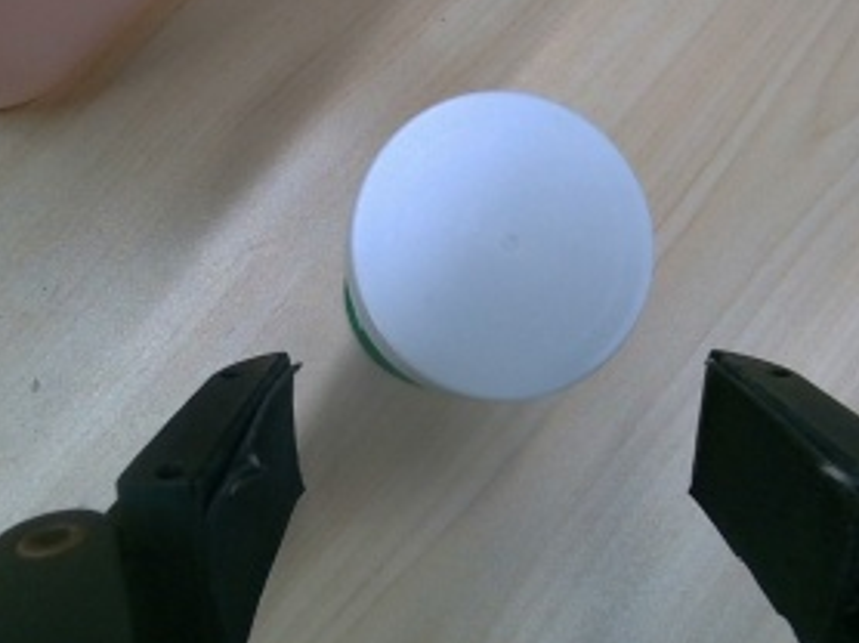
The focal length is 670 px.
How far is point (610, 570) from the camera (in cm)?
14.6
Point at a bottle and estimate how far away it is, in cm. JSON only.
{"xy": [499, 245], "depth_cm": 8.5}
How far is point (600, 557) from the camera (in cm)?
14.6
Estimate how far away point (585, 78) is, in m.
0.147
